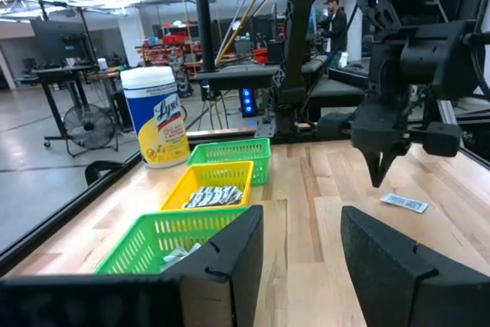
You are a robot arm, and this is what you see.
The width of the fan is 1.8 feet.
Between the fan and the yellow bin at (x=226, y=173), the object deeper in the scene is the fan.
